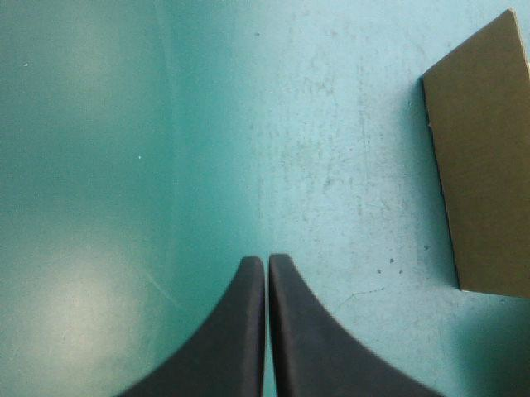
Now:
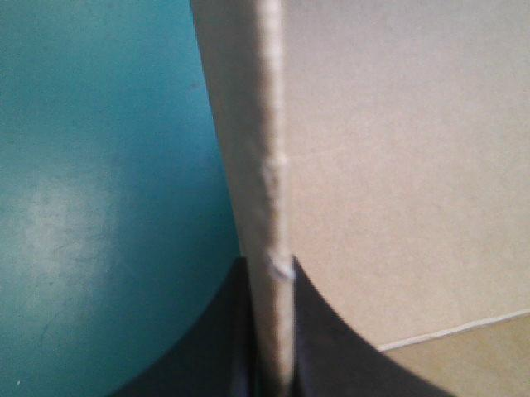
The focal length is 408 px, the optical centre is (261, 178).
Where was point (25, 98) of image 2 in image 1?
[201, 205]
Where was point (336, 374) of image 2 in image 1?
on the gripper
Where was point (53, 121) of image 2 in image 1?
[225, 220]
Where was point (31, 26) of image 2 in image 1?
[199, 145]
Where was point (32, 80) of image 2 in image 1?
[205, 189]
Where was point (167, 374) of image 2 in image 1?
on the gripper
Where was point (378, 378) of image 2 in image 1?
on the gripper
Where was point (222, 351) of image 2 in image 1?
on the gripper
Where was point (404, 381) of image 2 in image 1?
on the gripper
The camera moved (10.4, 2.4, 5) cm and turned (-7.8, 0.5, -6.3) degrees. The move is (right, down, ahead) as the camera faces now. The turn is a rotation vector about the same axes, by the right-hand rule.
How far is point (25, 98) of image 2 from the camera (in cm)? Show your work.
Match in image 1: (201, 205)
Lens distortion: small
With the camera's turn undone = (201, 205) rotated by (7.8, -0.5, 6.3) degrees = (198, 143)
Parallax in x = 198 - 25 = 173 px
Pixels from centre = 198 - 261 = -63 px
Depth = (focal length × move right - pixels from centre × move ahead) / parallax = (408 × 10.4 - (-63) × 5) / 173 = (4243.2 - (-315)) / 173 = 4558.2 / 173 = 26.3 cm
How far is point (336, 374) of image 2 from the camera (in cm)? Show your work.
Match in image 1: it moves with the camera, so can't triangulate
Depth ≈ 6.3 cm
